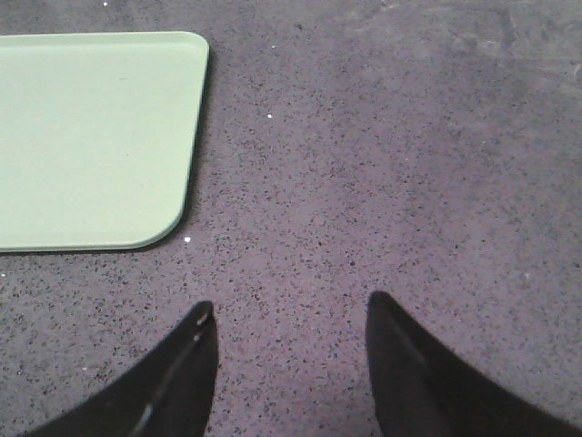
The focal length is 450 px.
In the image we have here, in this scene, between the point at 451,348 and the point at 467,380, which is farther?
the point at 451,348

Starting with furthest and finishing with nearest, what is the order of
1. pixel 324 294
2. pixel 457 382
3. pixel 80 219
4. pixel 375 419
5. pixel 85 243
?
pixel 80 219, pixel 85 243, pixel 324 294, pixel 375 419, pixel 457 382

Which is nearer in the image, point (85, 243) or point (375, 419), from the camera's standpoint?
point (375, 419)

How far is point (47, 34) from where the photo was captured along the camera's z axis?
0.502 m

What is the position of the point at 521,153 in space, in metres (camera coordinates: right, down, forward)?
(0.188, -0.044, 0.364)

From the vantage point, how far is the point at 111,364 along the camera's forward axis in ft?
0.876

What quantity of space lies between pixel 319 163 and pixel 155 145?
0.140 meters

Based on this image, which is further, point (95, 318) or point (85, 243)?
point (85, 243)

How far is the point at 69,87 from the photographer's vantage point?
0.432m

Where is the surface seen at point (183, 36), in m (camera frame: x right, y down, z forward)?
(-0.110, -0.178, 0.470)

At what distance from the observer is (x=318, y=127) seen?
15.37 inches

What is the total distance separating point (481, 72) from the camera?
17.04 inches

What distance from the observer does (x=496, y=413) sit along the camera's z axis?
64 mm

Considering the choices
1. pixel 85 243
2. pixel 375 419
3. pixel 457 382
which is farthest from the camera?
pixel 85 243

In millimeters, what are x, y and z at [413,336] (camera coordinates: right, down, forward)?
(25, 26, 90)

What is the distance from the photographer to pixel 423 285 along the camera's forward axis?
0.960 ft

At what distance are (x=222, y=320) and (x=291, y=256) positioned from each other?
0.063 meters

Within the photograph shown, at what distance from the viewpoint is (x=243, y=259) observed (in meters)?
0.309

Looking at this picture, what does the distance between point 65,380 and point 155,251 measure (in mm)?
95

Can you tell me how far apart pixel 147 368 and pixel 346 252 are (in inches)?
9.40

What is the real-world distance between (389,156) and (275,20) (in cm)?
23.9

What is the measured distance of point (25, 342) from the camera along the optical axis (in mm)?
277

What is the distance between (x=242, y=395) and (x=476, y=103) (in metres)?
0.316
